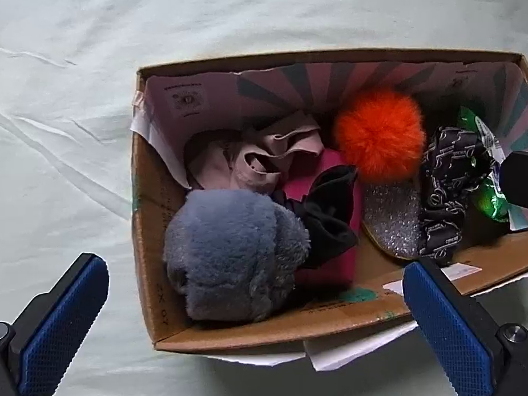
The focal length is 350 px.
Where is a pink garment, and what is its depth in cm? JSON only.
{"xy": [255, 160], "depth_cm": 23.4}
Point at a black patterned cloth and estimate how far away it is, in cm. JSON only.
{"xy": [458, 162], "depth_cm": 22.9}
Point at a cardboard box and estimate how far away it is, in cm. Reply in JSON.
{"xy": [508, 255], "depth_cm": 19.5}
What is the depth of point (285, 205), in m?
0.217
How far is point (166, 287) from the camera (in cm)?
18.7
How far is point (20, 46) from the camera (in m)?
0.321
